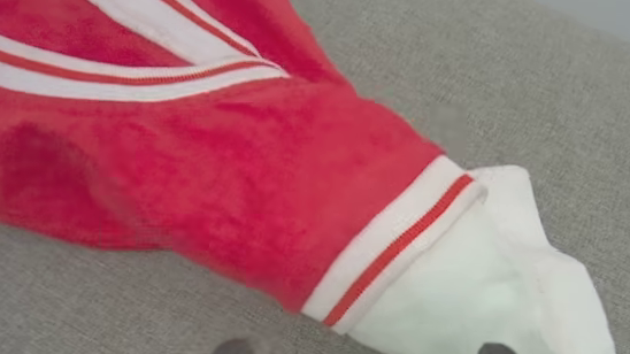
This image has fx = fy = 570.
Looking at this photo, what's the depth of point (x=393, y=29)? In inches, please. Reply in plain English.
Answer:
From the lens, point (x=393, y=29) is about 11.7 inches away.
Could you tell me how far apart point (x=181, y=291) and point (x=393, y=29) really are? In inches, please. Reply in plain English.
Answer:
The distance of point (x=181, y=291) from point (x=393, y=29) is about 6.7 inches.
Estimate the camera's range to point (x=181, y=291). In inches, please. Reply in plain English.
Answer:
From the lens, point (x=181, y=291) is about 8.1 inches away.
